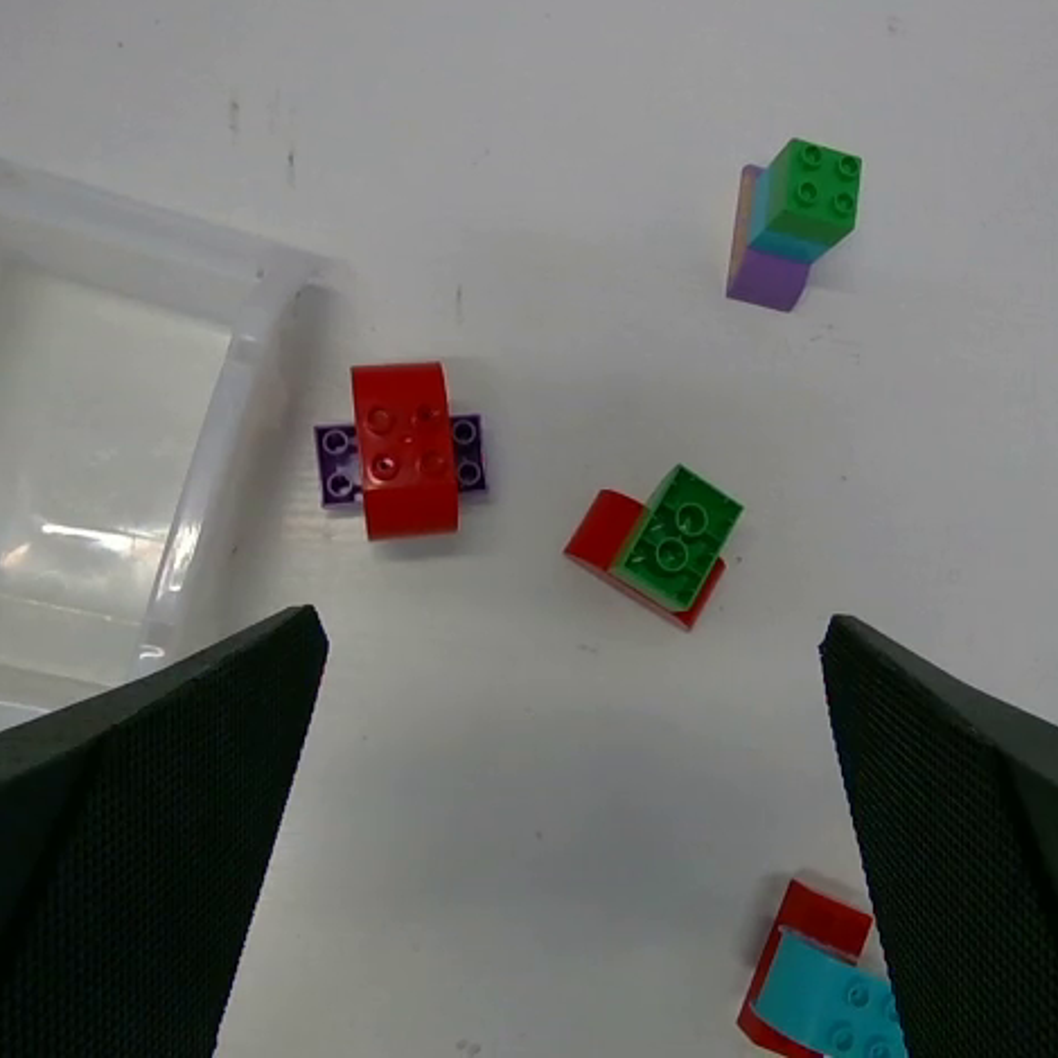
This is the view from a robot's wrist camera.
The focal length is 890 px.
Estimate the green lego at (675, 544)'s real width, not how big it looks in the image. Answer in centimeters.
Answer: 3.4 cm.
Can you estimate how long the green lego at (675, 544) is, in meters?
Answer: 0.051 m.
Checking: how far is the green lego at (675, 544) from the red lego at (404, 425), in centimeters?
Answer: 11.1 cm.
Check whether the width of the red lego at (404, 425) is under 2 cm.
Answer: Nope.
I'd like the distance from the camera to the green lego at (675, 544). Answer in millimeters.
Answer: 341 mm.
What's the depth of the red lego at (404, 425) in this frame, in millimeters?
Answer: 303 mm.
